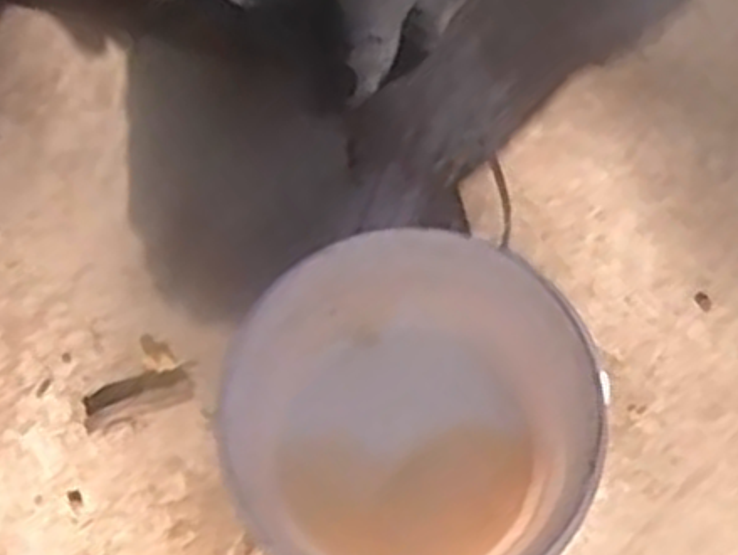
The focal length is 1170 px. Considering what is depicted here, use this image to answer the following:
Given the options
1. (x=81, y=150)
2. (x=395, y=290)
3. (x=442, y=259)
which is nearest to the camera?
(x=442, y=259)

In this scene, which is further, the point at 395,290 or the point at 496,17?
the point at 496,17

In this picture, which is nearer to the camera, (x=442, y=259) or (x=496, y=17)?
(x=442, y=259)

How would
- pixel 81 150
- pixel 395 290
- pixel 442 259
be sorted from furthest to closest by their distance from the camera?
pixel 81 150
pixel 395 290
pixel 442 259

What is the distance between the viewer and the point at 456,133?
66.3 cm

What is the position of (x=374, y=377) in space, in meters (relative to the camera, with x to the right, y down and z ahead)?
(0.003, 0.054, 0.633)

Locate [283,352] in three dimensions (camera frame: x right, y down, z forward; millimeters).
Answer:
(-41, 36, 559)

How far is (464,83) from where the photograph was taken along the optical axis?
2.181ft

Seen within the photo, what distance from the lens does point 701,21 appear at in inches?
26.89

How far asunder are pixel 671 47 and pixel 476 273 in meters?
0.255

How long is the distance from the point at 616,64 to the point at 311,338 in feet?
0.820

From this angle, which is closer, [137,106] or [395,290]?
[395,290]

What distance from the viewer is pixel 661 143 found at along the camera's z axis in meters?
0.664

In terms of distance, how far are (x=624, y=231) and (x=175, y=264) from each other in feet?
0.821

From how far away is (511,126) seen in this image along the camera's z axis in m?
0.664

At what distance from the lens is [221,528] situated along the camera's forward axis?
2.001 ft

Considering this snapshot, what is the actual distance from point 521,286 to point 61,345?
0.875 ft

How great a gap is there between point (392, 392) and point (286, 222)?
112mm

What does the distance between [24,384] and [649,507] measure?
13.19 inches

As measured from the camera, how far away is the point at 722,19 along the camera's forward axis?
0.683m

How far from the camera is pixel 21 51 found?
67.6cm

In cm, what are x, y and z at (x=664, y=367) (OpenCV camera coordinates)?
(16.1, 4.9, 63.5)

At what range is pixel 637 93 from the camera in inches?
26.49
